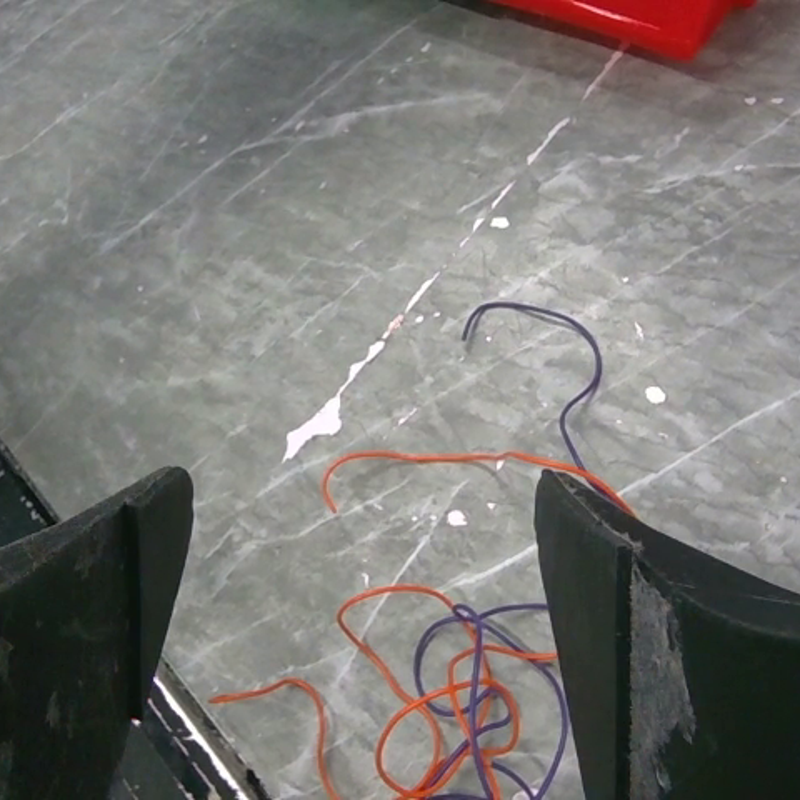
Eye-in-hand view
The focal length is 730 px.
**Question:** distance from fingertips to the red bin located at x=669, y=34? Measure in mm. Roughly is fine. Number only.
**Answer:** 269

